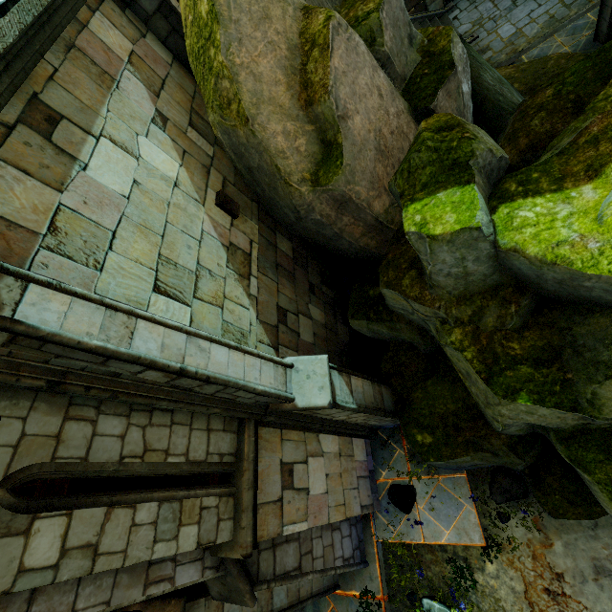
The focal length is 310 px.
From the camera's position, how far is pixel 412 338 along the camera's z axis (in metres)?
6.13

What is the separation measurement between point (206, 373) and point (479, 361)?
3.72 meters

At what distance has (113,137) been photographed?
4.50m

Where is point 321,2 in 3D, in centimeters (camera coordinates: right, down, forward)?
(28, -548, 552)

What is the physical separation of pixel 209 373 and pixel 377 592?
6503 millimetres

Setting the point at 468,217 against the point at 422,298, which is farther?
the point at 422,298

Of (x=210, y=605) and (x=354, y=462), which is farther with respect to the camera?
(x=354, y=462)

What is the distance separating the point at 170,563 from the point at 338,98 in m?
6.65

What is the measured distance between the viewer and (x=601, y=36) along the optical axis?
10.5 m

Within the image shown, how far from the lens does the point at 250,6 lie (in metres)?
4.48

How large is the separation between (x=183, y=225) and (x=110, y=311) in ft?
8.43

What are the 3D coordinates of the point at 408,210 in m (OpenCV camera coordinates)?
(1.39, -1.28, 4.12)

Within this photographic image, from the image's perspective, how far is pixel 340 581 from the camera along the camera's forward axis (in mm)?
6875

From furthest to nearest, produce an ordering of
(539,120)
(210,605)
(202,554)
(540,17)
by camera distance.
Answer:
(540,17), (539,120), (210,605), (202,554)

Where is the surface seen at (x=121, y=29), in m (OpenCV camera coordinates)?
(-3.28, -4.93, 5.45)

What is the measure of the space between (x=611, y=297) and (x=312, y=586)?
7.38 meters

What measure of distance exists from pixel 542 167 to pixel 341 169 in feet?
8.54

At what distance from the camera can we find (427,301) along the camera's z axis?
4.81 meters

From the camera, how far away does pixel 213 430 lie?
4.23 metres

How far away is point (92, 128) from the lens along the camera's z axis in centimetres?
426

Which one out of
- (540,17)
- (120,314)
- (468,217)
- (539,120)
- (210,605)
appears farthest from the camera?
(540,17)

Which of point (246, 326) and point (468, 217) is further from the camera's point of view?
point (246, 326)

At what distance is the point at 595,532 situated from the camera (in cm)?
509
